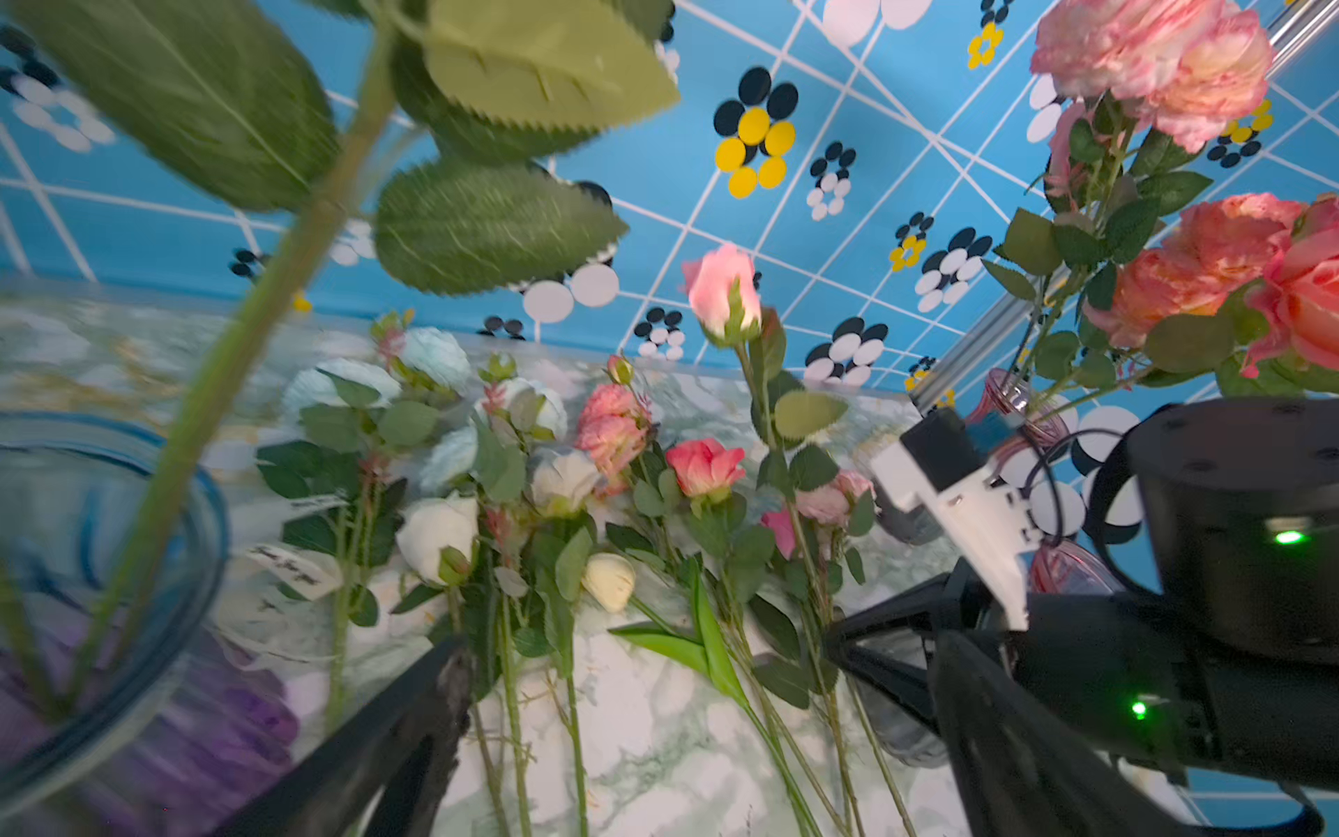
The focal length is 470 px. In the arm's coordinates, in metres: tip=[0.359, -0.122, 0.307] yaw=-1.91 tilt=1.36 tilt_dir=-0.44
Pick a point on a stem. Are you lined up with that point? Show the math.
Stem: pixel (304, 248)
Going straight down, the gripper lands: below the picture
Gap right in the picture ≈ -0.099 m
Gap up in the picture ≈ 0.054 m
Picture right, in the arm's axes = (cos(yaw), sin(yaw)) = (cos(-1.91), sin(-1.91)) = (-0.333, -0.943)
Picture up, in the arm's axes = (-sin(yaw), cos(yaw)) = (0.943, -0.333)
Move = gap right × picture right + gap up × picture up = -0.099 × (-0.333, -0.943) + 0.054 × (0.943, -0.333) = (0.084, 0.075) m
Target = tip + move = (0.359, -0.122) + (0.084, 0.075) = (0.443, -0.047) m
Length of the move = √(0.084² + 0.075²) = 0.113 m
Lined up (within 0.02 m)? 0.113 ≥ 0.02, so no
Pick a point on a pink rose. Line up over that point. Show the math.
Pink rose: pixel (722, 271)
Going straight down, the gripper lands: below the picture
Gap right in the picture ≈ 0.036 m
Gap up in the picture ≈ 0.238 m
Picture right, in the arm's axes = (cos(yaw), sin(yaw)) = (cos(-1.91), sin(-1.91)) = (-0.333, -0.943)
Picture up, in the arm's axes = (-sin(yaw), cos(yaw)) = (0.943, -0.333)
Move = gap right × picture right + gap up × picture up = 0.036 × (-0.333, -0.943) + 0.238 × (0.943, -0.333) = (0.212, -0.113) m
Target = tip + move = (0.359, -0.122) + (0.212, -0.113) = (0.571, -0.235) m
Length of the move = √(0.212² + (-0.113)²) = 0.240 m
Lined up to begin with (within 0.02 m)? 0.240 ≥ 0.02, so no
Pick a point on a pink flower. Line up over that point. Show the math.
Pink flower: pixel (704, 466)
Going straight down, the gripper lands: below the picture
Gap right in the picture ≈ 0.123 m
Gap up in the picture ≈ 0.279 m
Picture right, in the arm's axes = (cos(yaw), sin(yaw)) = (cos(-1.91), sin(-1.91)) = (-0.333, -0.943)
Picture up, in the arm's axes = (-sin(yaw), cos(yaw)) = (0.943, -0.333)
Move = gap right × picture right + gap up × picture up = 0.123 × (-0.333, -0.943) + 0.279 × (0.943, -0.333) = (0.222, -0.209) m
Target = tip + move = (0.359, -0.122) + (0.222, -0.209) = (0.581, -0.331) m
Length of the move = √(0.222² + (-0.209)²) = 0.305 m
Lined up to begin with (within 0.02 m)? 0.305 ≥ 0.02, so no
